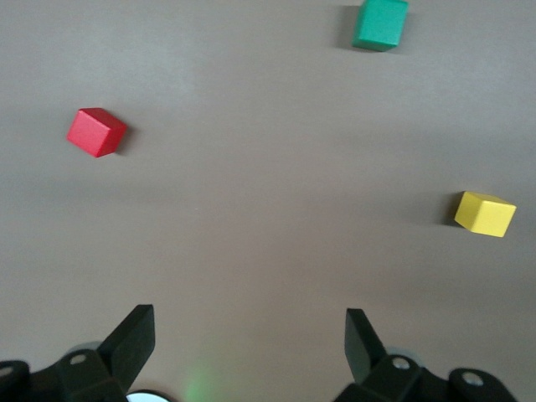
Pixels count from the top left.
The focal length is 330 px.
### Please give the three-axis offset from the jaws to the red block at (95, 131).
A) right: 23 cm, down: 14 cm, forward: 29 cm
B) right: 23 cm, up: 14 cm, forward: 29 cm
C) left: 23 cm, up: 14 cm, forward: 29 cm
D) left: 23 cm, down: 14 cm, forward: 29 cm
C) left: 23 cm, up: 14 cm, forward: 29 cm

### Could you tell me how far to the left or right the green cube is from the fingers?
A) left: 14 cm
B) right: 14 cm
B) right: 14 cm

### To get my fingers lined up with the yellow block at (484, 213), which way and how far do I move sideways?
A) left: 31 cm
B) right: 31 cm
B) right: 31 cm

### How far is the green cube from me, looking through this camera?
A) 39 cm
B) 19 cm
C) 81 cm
A) 39 cm

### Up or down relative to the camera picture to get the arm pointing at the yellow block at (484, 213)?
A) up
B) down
A) up

